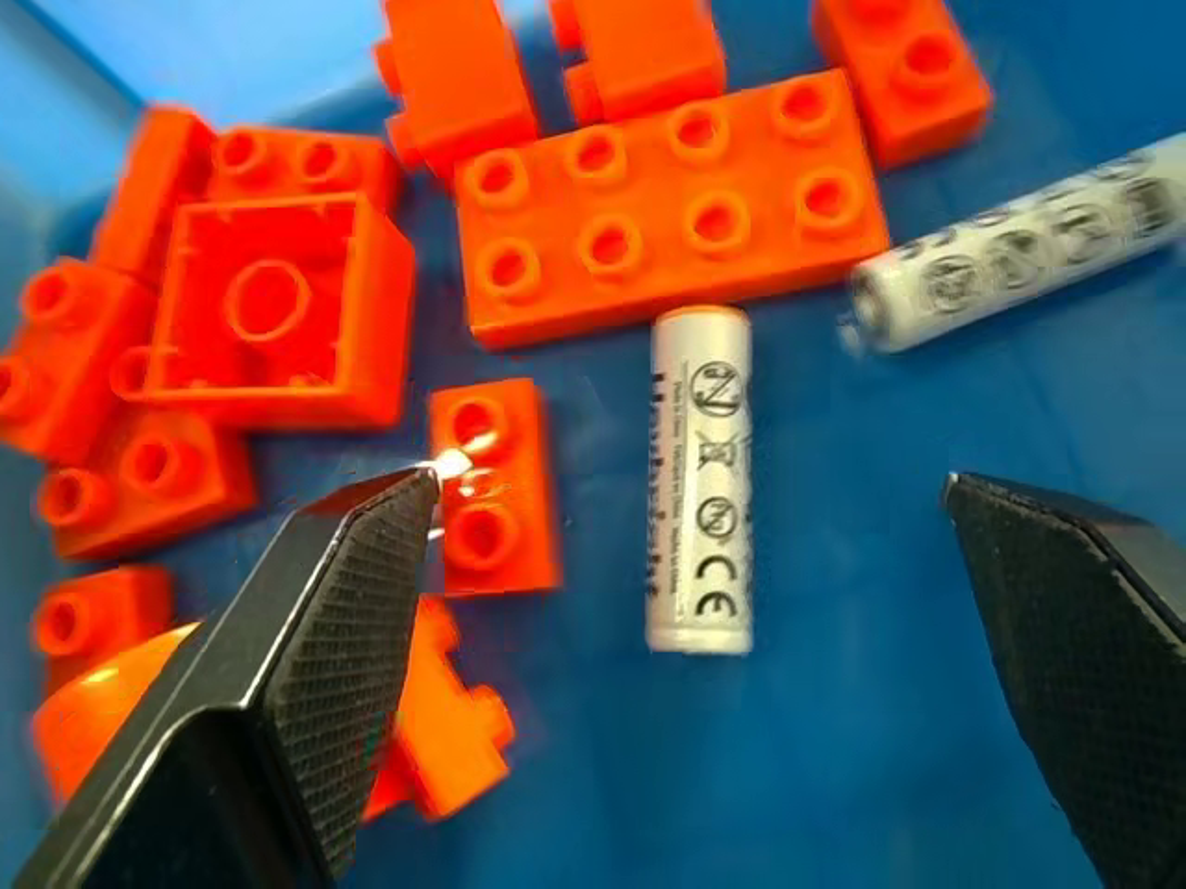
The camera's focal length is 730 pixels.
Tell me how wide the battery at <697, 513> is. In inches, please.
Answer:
Approximately 0.6 inches.
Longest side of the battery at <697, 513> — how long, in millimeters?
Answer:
I make the battery at <697, 513> about 50 millimeters.
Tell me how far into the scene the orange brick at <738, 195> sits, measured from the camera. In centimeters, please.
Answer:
It's about 11.2 centimeters away.
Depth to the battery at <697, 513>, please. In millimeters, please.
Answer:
Roughly 104 millimeters.
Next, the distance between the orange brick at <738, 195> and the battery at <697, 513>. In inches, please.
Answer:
I'd say 1.9 inches.
